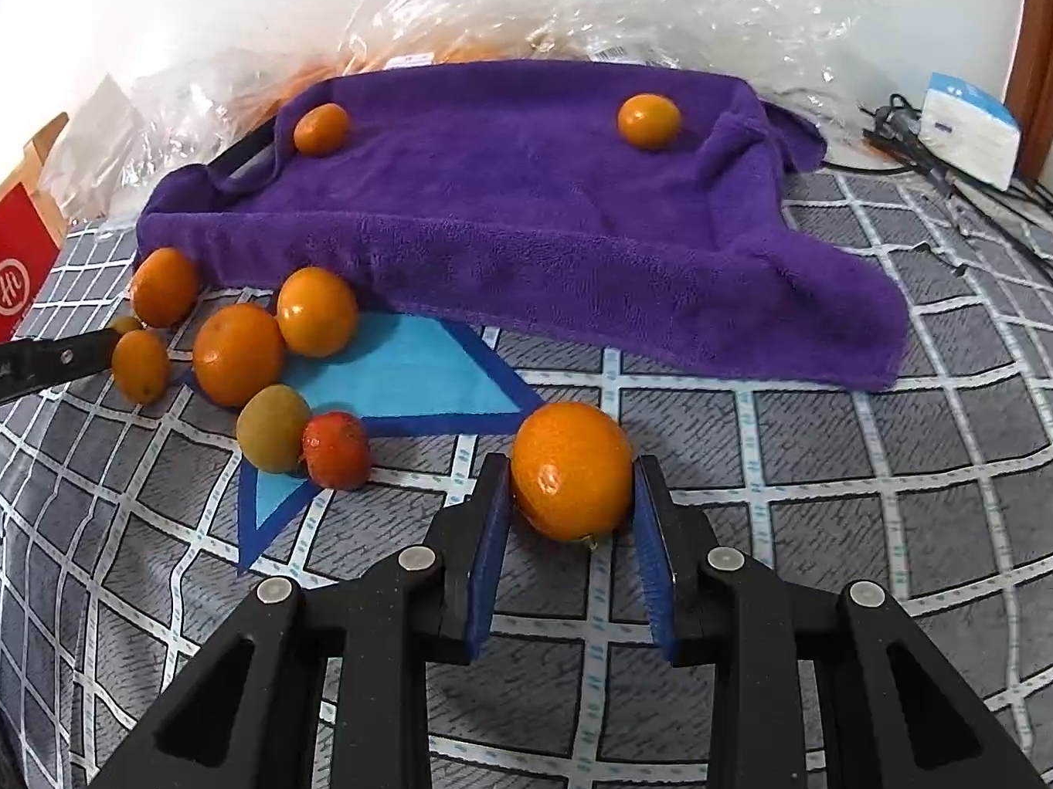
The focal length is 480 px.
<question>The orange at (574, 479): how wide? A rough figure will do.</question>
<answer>Just about 3 cm.</answer>
